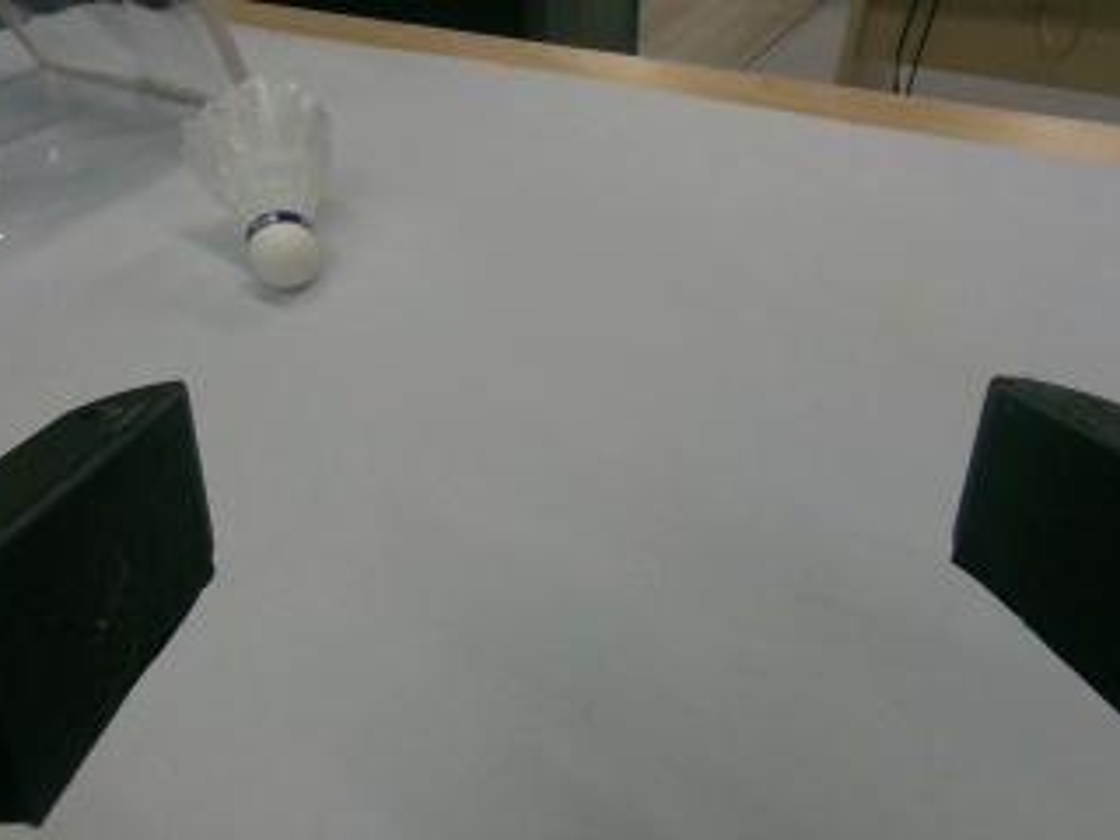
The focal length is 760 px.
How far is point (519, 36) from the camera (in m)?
1.55
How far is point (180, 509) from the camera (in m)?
0.08
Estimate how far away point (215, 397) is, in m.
0.26
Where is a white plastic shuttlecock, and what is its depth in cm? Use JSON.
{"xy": [257, 138], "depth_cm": 29.6}
